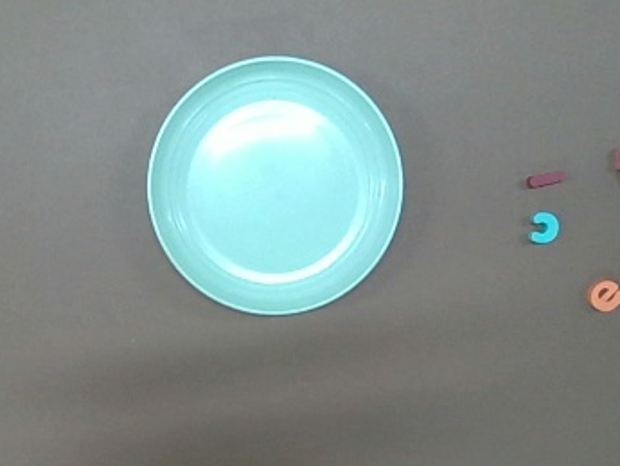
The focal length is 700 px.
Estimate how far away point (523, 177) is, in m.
0.559
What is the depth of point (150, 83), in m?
0.551
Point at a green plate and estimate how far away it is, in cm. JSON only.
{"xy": [275, 164], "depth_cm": 55.3}
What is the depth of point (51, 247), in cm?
57.2
